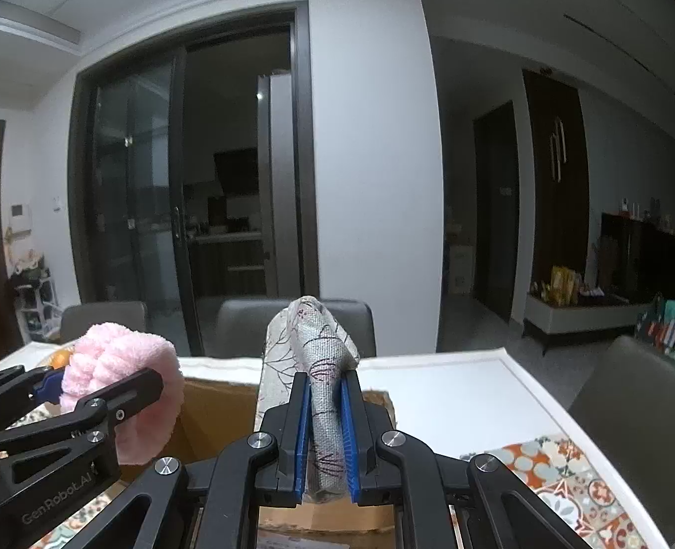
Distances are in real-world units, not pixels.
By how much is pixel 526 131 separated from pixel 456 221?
1.45 m

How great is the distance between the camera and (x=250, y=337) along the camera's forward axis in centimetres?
65.0

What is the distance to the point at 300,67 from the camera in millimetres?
1201

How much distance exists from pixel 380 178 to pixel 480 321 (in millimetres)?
1931

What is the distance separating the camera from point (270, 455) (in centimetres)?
7.0

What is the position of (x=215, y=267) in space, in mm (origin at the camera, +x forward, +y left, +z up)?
(3303, 1384, 100)

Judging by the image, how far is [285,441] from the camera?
75 millimetres

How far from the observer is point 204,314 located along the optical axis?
277.9 cm

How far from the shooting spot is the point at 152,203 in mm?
1440

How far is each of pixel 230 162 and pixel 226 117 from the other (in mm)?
556

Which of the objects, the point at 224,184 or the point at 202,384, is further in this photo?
the point at 224,184

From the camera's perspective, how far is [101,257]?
1.50 meters

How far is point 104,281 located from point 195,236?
1.84 m

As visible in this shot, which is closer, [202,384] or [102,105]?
[202,384]

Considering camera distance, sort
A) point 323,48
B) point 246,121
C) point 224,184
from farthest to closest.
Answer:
point 224,184
point 246,121
point 323,48

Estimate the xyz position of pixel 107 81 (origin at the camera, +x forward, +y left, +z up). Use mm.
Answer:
(1245, 1434, 1288)

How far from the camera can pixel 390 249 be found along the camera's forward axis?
1366mm

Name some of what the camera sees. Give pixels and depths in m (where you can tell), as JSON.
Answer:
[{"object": "towel", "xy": [116, 353], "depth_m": 0.125}, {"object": "beige fabric pouch", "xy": [319, 380], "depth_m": 0.111}, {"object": "patterned cloth", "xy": [582, 493]}]
